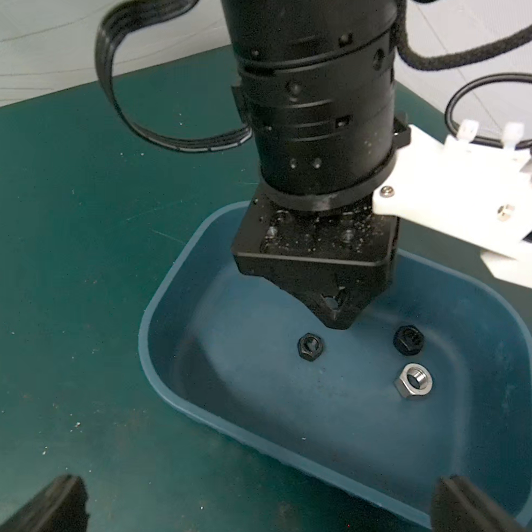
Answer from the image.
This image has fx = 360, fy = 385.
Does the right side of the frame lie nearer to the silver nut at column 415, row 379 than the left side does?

Yes.

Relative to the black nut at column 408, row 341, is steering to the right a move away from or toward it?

Toward.

